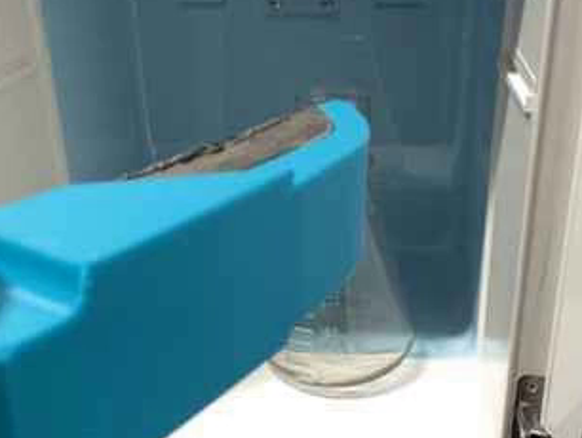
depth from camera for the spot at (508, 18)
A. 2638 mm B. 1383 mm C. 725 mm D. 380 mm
D. 380 mm
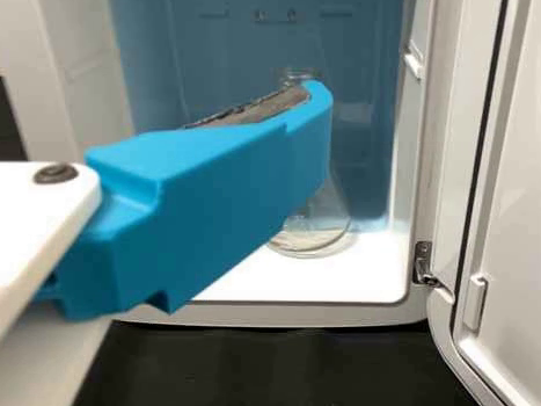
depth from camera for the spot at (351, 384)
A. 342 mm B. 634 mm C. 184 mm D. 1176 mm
A. 342 mm
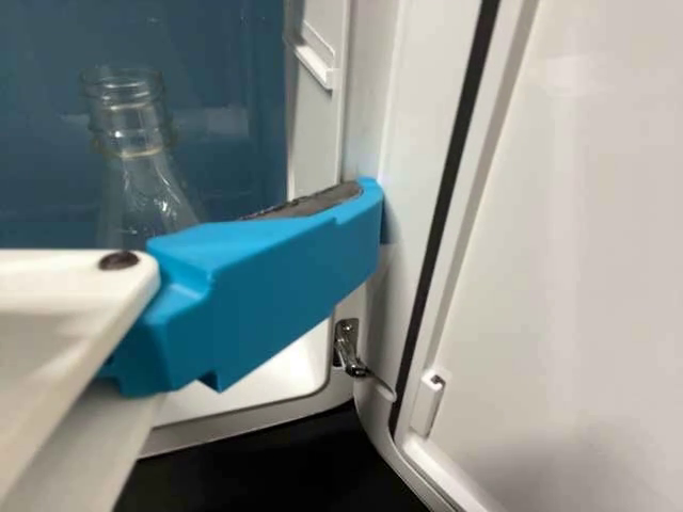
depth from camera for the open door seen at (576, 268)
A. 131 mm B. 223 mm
A. 131 mm
